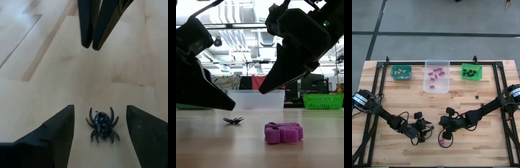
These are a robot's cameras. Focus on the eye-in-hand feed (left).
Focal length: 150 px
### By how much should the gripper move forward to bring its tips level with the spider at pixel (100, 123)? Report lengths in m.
0.011 m

